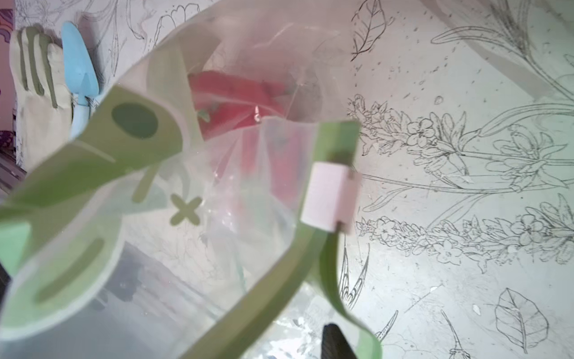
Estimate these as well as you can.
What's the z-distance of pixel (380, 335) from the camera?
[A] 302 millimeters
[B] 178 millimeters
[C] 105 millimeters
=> A
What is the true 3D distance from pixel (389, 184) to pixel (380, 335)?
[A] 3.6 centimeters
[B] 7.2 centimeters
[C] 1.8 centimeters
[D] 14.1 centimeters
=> D
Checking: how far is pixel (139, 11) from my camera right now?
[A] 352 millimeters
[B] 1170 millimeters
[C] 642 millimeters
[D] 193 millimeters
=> A
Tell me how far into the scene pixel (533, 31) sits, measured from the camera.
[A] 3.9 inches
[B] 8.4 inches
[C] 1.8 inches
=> B
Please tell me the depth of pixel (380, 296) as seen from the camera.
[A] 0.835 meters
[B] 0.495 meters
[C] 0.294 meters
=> C
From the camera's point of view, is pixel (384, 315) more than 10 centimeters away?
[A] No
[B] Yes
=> B
